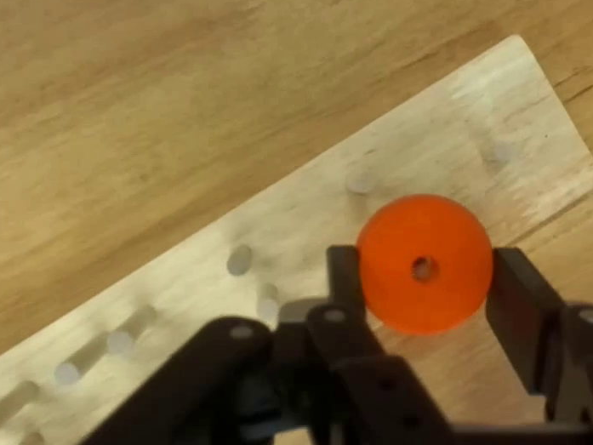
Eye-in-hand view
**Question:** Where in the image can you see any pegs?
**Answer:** (66, 372)

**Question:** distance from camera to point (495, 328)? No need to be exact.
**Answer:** 163 millimeters

